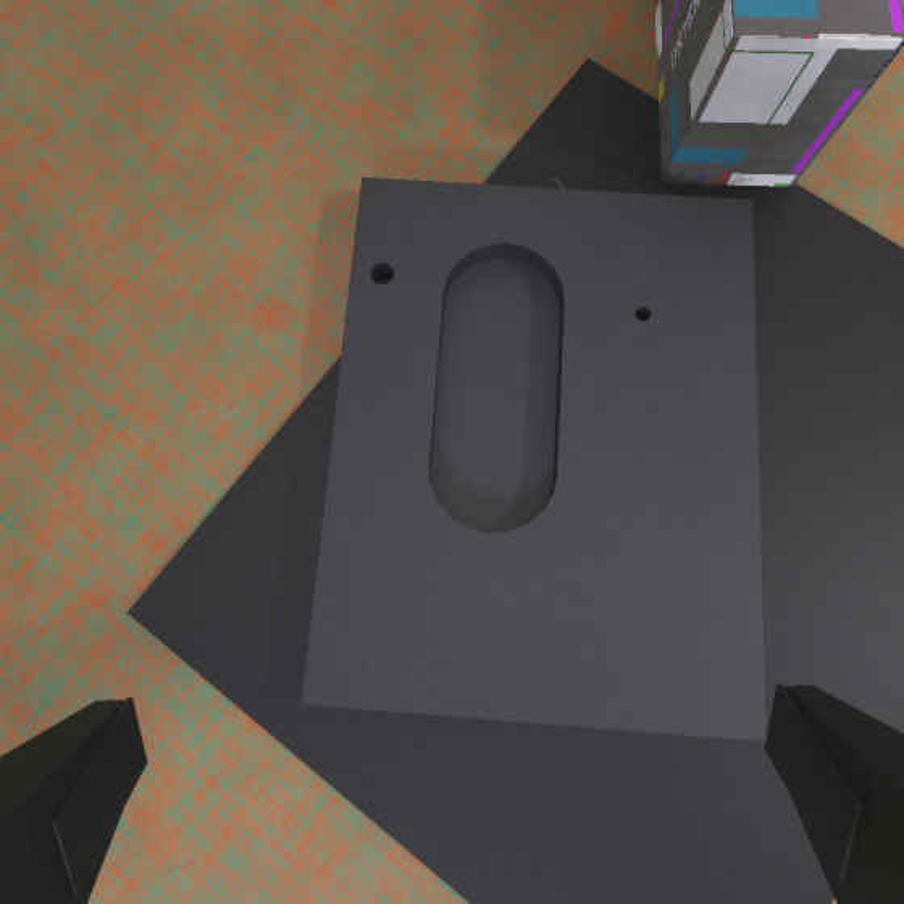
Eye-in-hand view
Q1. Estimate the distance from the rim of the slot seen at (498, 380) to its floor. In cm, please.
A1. 1.1 centimetres.

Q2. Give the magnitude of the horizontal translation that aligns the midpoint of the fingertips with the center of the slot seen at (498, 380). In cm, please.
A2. 9.6 centimetres.

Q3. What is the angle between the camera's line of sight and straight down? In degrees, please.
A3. 13°.

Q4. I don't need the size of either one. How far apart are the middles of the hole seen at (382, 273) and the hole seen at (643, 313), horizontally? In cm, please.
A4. 9.6 centimetres.

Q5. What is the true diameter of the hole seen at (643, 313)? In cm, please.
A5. 0.6 centimetres.

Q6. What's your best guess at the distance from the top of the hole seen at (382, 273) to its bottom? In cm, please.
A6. 1.3 centimetres.

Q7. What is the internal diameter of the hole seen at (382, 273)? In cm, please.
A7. 0.9 centimetres.

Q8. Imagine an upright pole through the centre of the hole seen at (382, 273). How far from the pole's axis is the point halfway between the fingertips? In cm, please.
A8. 14.0 centimetres.

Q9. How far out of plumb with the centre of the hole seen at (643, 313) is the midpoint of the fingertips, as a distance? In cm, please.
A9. 13.8 centimetres.

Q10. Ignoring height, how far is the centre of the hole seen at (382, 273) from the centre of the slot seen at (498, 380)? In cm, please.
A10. 5.9 centimetres.

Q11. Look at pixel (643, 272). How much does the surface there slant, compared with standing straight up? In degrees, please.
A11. 90°.

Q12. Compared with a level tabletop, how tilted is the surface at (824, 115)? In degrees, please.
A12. 90°.

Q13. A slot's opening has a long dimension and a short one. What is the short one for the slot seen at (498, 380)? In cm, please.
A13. 4.4 centimetres.

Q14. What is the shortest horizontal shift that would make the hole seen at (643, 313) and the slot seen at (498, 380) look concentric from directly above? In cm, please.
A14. 5.8 centimetres.

